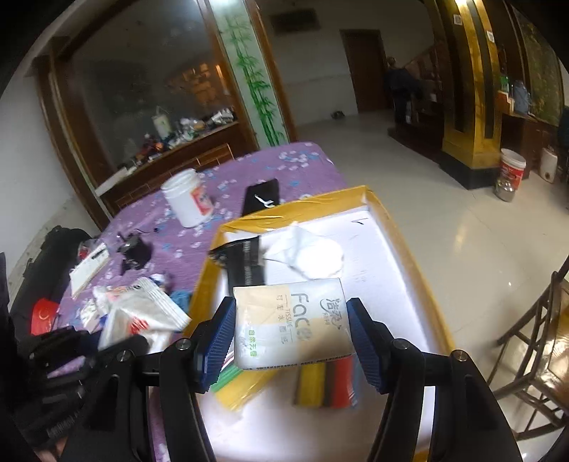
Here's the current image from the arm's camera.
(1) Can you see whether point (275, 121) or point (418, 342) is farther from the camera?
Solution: Ranking point (275, 121) and point (418, 342) by depth, the farther comes out as point (275, 121).
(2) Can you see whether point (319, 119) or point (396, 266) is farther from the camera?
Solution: Ranking point (319, 119) and point (396, 266) by depth, the farther comes out as point (319, 119).
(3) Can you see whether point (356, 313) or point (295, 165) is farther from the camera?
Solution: Ranking point (356, 313) and point (295, 165) by depth, the farther comes out as point (295, 165).
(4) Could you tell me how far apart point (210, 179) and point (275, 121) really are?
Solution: Point (210, 179) and point (275, 121) are 847 mm apart.
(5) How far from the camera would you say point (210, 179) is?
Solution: Seen from the camera, point (210, 179) lies at a depth of 648 mm.
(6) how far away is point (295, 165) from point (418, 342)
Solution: Point (295, 165) lies at a distance from point (418, 342) of about 489 mm.
